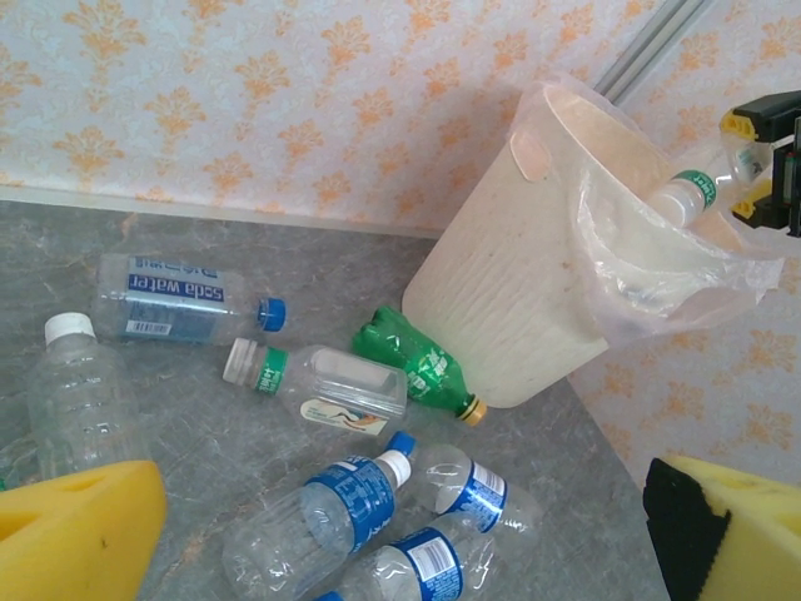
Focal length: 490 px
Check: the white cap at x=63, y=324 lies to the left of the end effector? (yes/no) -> Yes
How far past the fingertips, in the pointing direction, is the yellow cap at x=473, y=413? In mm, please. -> 354 millimeters
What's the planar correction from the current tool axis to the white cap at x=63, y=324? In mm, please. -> Left: 245 millimeters / down: 97 millimeters
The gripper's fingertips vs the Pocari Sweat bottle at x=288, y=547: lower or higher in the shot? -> Higher
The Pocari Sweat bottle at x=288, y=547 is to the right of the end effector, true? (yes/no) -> No
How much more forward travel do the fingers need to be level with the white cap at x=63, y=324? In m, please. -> 0.238 meters
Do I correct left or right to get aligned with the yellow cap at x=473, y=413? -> Right
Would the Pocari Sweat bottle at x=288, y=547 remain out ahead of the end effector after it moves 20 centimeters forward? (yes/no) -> No
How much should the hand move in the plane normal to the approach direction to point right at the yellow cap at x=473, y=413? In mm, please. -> Right: 78 millimeters / down: 265 millimeters
